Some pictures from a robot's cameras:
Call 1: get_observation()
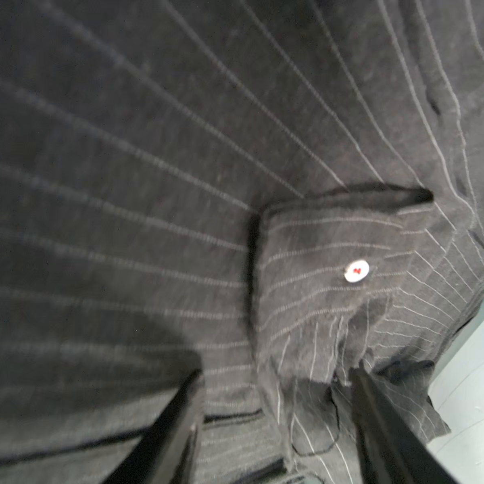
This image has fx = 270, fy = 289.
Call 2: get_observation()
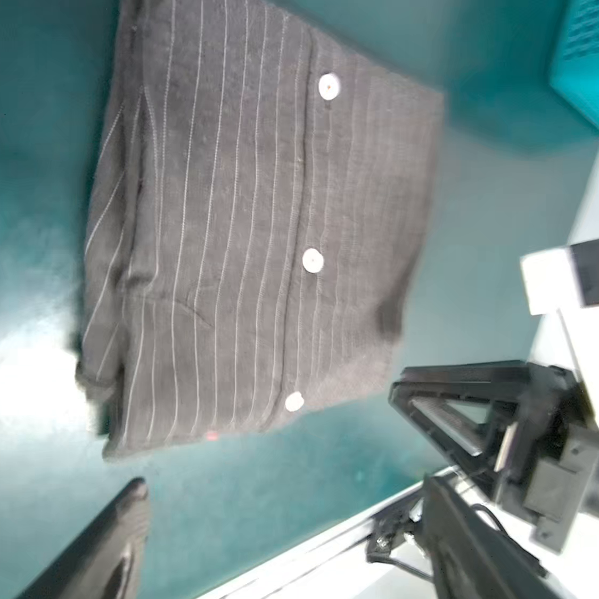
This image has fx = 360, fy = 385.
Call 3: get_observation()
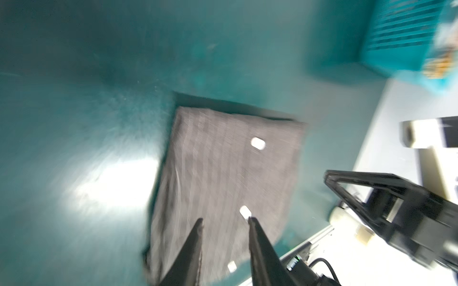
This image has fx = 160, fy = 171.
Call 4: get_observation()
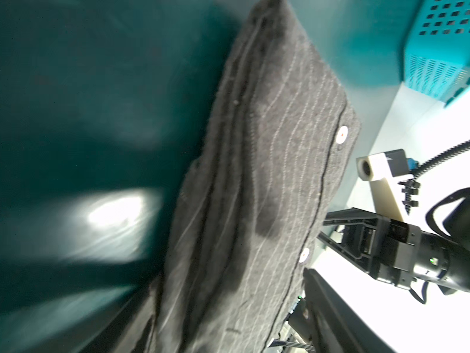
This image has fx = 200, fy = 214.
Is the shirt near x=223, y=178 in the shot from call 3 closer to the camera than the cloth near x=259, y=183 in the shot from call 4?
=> No
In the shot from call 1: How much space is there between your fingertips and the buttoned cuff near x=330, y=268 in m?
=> Approx. 0.047 m
